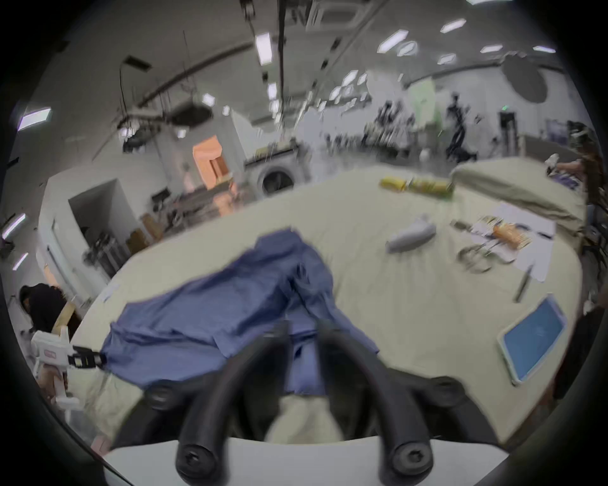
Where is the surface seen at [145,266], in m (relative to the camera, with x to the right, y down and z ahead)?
(-0.772, 0.114, 0.649)

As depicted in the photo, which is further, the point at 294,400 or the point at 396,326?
the point at 396,326

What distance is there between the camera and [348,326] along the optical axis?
0.713 ft

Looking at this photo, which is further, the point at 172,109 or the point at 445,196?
the point at 172,109

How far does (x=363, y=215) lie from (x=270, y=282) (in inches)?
11.47

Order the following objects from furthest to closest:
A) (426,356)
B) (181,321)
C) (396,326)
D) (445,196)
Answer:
(445,196) > (181,321) > (396,326) > (426,356)

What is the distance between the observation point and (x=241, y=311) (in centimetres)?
29.4

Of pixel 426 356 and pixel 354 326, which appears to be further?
pixel 354 326

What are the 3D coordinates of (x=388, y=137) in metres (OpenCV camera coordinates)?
(2.128, -2.689, 3.729)

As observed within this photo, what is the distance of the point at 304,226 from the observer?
494mm

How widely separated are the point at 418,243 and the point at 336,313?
0.21 meters

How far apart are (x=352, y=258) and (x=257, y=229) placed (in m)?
0.35

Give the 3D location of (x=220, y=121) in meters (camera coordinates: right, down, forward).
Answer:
(-3.042, -4.428, 5.077)

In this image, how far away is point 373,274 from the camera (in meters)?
0.28

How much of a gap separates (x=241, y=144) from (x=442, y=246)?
693.1 centimetres

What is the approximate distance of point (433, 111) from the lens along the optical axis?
292.8 centimetres

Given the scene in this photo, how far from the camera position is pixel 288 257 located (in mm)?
380

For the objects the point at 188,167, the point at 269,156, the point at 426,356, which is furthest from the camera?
the point at 188,167

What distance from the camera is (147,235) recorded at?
13.192 ft

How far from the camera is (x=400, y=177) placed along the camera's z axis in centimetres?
61.6

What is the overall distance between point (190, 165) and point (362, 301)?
762.0 centimetres

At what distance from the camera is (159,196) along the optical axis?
4.41 meters

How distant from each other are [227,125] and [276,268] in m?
7.03
